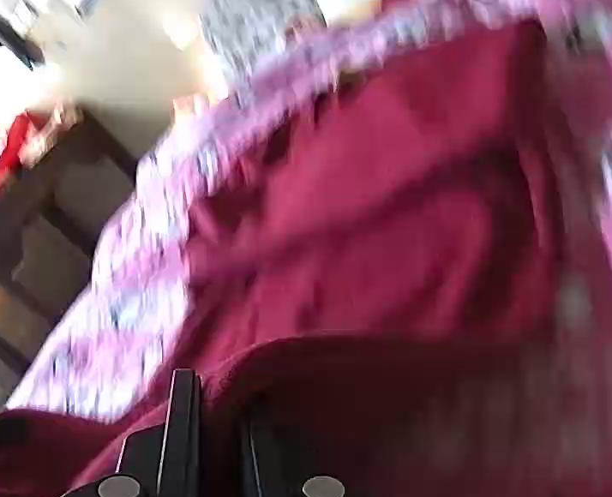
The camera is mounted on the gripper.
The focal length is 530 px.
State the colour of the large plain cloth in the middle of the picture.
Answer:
The cloth is dark red, close to maroon.
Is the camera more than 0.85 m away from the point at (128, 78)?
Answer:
yep
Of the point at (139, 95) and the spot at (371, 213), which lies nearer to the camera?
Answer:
the spot at (371, 213)
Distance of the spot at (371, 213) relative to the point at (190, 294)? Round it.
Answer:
0.21 m
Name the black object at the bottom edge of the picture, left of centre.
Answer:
Part of the gripper
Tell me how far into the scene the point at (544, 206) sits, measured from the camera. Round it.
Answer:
0.27 m
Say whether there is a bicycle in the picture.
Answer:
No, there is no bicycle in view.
